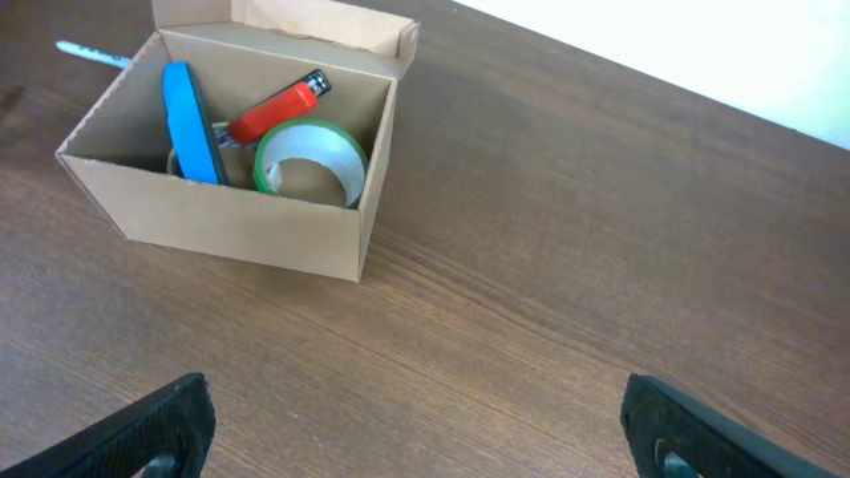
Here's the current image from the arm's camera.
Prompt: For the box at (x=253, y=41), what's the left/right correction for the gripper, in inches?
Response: Left 6 inches

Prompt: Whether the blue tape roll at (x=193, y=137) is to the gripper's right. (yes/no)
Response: No

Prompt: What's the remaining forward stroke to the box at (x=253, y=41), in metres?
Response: 0.32 metres

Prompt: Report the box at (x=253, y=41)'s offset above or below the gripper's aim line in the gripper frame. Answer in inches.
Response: Up 3 inches

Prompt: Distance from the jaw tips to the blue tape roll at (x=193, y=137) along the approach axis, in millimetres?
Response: 239 millimetres

